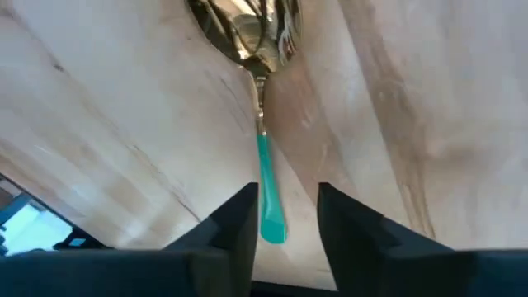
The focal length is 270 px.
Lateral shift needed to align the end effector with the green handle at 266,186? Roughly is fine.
1 cm left.
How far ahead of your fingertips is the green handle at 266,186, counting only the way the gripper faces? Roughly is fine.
Around 3 cm.
